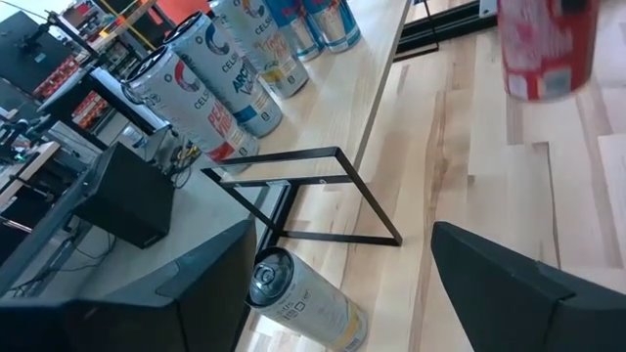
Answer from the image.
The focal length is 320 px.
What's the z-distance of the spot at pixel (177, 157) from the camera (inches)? 117.7
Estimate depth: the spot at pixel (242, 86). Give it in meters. 0.375
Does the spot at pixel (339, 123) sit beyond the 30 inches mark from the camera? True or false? False.
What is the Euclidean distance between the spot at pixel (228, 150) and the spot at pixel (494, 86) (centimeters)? 39.5
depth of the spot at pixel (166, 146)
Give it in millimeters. 3276
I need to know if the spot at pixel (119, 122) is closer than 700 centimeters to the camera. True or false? True.
